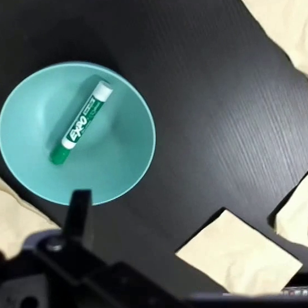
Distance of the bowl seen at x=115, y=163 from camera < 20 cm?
no
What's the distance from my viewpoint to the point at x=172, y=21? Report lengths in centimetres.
approx. 45.4 cm
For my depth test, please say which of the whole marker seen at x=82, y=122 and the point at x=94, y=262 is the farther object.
the whole marker seen at x=82, y=122
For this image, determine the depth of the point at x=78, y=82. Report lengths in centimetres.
approx. 47.4 cm
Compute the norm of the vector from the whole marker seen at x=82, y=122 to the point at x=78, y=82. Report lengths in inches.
approx. 1.9 in
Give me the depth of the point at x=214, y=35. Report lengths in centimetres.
approx. 46.6 cm
